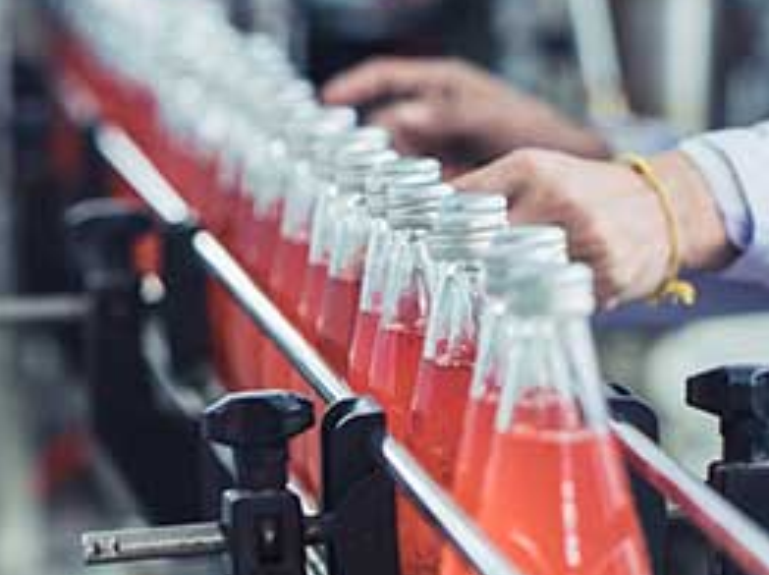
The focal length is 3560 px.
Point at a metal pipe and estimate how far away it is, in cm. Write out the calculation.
Position in the image: (151, 544)
Opposite edges: (83, 549), (225, 538)
Apparent span = sqrt((225 - 83)^2 + (549 - 538)^2) = 142 px
Physical span: about 5.0 cm
Distance = focal length * physical span / apparent span = 3560 * 5.0 / 142 = 125.4 cm
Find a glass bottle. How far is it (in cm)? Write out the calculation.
Position in the image: (246, 213)
Opposite edges: (231, 387), (266, 78)
Apparent span = sqrt((266 - 231)^2 + (387 - 78)^2) = 311 px
Physical span: about 13.7 cm
Distance = focal length * physical span / apparent span = 3560 * 13.7 / 311 = 156.8 cm
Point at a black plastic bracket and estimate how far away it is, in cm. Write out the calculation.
Position in the image: (128, 375)
Opposite edges: (86, 201), (175, 523)
Apparent span = sqrt((175 - 86)^2 + (523 - 201)^2) = 334 px
Physical span: about 15.6 cm
Distance = focal length * physical span / apparent span = 3560 * 15.6 / 334 = 166.3 cm
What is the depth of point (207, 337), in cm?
159.3
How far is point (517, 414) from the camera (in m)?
1.154
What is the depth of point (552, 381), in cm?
114.8
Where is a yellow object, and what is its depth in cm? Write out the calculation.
Position in the image: (673, 237)
Opposite edges: (640, 157), (685, 305)
Apparent span = sqrt((685 - 640)^2 + (305 - 157)^2) = 155 px
Physical span: about 6.4 cm
Distance = focal length * physical span / apparent span = 3560 * 6.4 / 155 = 147.0 cm
